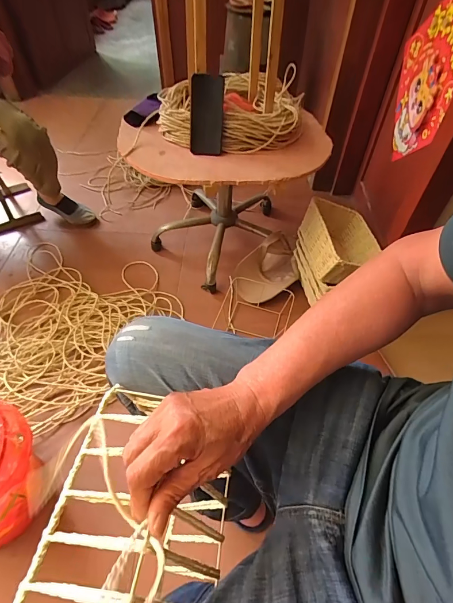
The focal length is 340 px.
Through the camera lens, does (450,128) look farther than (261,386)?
Yes

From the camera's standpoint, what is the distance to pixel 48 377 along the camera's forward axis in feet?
2.823

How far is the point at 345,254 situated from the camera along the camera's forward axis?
99.3 centimetres

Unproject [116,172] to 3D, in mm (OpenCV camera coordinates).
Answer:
(-447, -527, 1407)

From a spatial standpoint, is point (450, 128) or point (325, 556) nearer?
point (325, 556)

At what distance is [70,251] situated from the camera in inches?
46.49

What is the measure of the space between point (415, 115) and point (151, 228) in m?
0.886

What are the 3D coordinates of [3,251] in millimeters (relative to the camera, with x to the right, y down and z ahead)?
(-780, -176, 1207)

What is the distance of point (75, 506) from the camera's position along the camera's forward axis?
700 millimetres

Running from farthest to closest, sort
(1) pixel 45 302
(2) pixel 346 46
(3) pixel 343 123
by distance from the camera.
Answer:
(3) pixel 343 123 → (1) pixel 45 302 → (2) pixel 346 46

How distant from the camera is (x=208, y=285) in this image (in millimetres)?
1036

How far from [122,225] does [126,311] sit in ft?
1.384

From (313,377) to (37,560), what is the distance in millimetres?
294

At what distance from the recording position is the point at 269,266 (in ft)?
3.725

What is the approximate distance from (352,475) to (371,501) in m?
0.038

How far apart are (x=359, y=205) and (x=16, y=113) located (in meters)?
1.209

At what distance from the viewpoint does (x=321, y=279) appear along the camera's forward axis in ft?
2.899

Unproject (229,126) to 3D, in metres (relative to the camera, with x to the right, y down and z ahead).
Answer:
(0.007, -0.405, 0.799)

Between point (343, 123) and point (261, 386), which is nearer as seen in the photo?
point (261, 386)

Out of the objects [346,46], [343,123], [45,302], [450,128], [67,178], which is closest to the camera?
[450,128]

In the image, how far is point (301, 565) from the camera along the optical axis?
321 mm

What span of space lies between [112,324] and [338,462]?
0.763 metres

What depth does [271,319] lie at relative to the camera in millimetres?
1021
